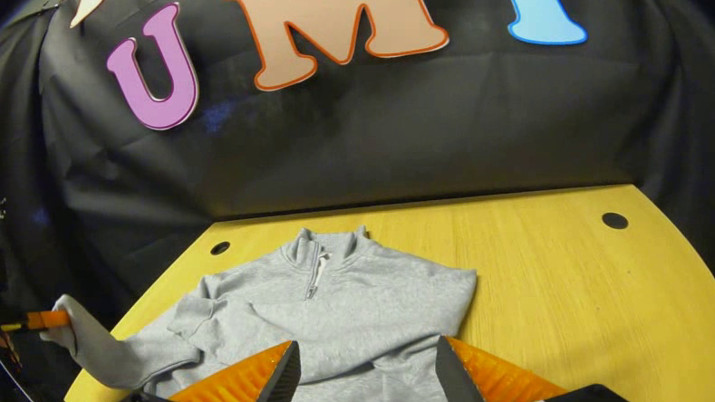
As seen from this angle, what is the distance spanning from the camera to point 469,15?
1.289 feet

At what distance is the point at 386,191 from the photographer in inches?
24.00

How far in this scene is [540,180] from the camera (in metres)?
0.515

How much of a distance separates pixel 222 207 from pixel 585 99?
893 millimetres

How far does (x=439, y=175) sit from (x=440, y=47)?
28.4 centimetres

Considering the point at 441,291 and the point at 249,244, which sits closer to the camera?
the point at 441,291

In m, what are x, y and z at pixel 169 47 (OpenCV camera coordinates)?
(-0.403, -0.387, 0.441)

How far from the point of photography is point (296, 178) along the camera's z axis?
2.068 feet

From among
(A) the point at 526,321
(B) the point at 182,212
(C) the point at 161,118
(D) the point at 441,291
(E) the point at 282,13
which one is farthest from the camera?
(B) the point at 182,212

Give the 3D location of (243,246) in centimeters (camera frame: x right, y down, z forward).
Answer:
(-26.6, 11.7, 63.1)

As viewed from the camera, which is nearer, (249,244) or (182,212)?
(249,244)

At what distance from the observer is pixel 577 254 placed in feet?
1.151

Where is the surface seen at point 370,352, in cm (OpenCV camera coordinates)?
(1.3, 18.3, 27.1)

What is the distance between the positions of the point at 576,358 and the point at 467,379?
257 mm

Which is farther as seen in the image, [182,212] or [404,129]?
[182,212]

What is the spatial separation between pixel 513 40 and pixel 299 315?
64.1cm

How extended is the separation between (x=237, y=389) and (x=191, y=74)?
639mm

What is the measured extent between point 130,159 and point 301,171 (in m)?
0.513

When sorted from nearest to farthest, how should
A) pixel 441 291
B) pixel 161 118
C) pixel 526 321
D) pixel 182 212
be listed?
pixel 526 321 → pixel 441 291 → pixel 161 118 → pixel 182 212

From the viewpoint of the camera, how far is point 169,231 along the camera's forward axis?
2.426 ft

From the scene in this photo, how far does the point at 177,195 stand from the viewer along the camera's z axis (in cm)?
71.1

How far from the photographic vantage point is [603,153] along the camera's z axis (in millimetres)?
436

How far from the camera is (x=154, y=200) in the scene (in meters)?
0.695
